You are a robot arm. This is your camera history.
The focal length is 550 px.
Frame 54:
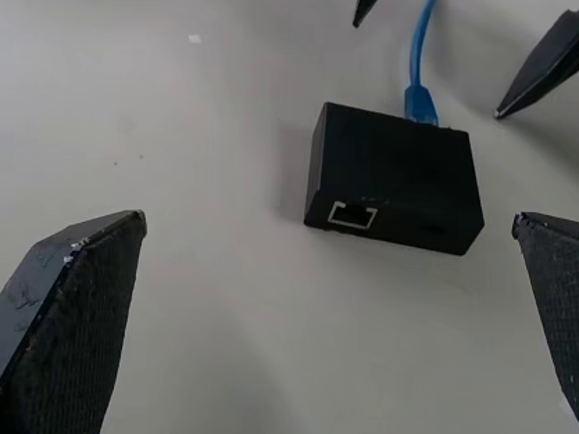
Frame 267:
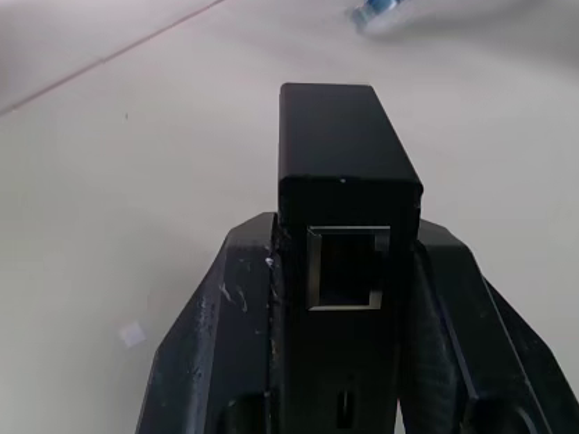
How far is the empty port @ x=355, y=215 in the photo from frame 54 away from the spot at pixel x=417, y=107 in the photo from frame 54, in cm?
6.9
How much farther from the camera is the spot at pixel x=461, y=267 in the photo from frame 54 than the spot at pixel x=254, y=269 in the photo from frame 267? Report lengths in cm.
11.6
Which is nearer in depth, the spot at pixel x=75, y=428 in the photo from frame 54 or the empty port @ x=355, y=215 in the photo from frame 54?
spot at pixel x=75, y=428 in the photo from frame 54
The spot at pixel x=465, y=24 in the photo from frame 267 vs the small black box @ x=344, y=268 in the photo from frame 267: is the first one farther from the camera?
Yes
